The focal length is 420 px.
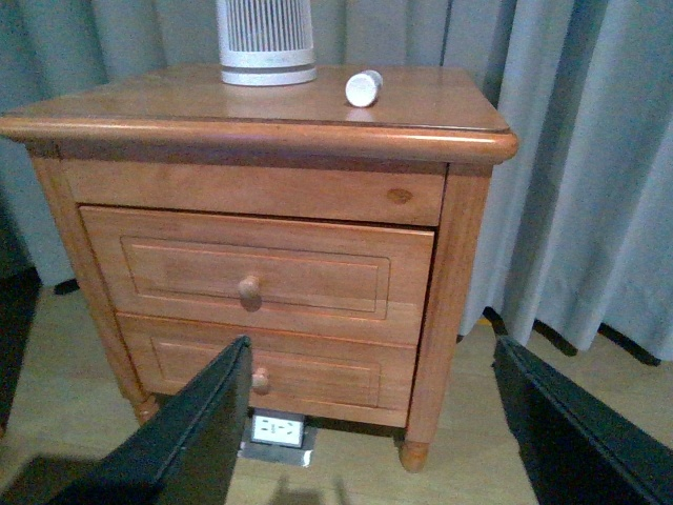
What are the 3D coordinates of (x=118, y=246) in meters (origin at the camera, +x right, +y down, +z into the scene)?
(-0.258, -0.013, 0.491)

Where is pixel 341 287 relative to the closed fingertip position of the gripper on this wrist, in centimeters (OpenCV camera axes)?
(-0.3, 1.1, 36.3)

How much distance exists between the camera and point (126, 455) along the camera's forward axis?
0.209 feet

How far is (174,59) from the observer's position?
2.389 feet

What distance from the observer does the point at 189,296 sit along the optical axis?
511 millimetres

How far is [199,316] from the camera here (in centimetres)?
52.6

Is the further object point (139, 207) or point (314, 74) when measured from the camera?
point (314, 74)

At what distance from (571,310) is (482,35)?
1.748 feet

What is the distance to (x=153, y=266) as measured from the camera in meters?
0.498

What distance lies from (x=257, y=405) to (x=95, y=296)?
267 mm

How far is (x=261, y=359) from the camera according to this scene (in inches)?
21.55

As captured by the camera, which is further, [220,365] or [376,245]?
[376,245]

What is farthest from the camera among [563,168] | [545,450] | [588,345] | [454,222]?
[588,345]

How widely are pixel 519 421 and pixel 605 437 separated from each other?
23 millimetres

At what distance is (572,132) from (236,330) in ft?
1.865

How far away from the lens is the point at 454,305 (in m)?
0.452

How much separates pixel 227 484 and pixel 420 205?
0.340 meters

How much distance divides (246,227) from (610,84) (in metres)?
0.562

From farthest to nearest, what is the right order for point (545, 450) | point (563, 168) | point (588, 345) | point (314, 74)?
point (588, 345) → point (563, 168) → point (314, 74) → point (545, 450)

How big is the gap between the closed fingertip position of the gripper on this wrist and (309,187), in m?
0.317

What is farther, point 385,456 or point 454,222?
point 385,456

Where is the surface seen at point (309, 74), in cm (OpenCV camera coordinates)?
(-3.6, -24.3, 55.2)

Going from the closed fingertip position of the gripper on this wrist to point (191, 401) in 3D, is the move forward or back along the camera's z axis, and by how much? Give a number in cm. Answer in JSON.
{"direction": "back", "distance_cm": 2.4}

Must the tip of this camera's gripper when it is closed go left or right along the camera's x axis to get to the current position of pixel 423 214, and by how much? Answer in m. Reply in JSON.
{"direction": "right", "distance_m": 0.075}

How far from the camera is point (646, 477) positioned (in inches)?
2.37

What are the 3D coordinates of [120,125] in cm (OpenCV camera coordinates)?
(-20.6, -12.5, 39.5)

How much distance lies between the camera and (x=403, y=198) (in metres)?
0.395
